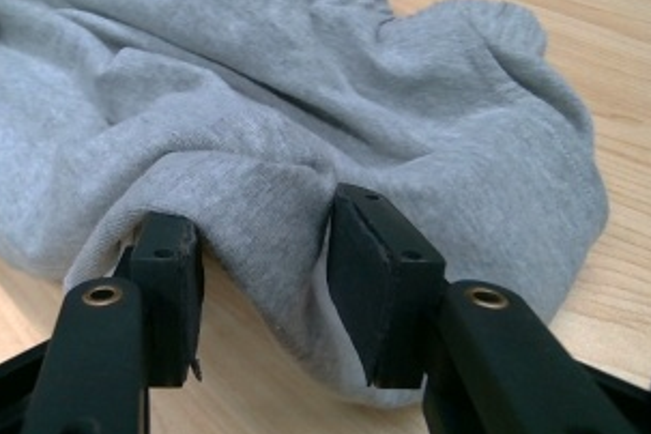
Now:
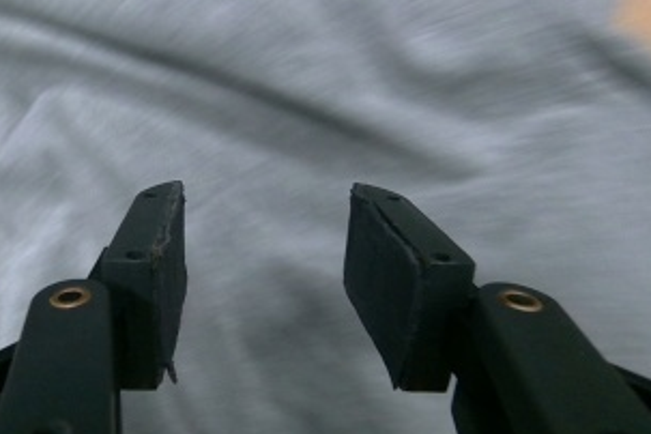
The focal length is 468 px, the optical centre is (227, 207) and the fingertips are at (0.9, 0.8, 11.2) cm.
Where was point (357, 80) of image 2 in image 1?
[334, 79]
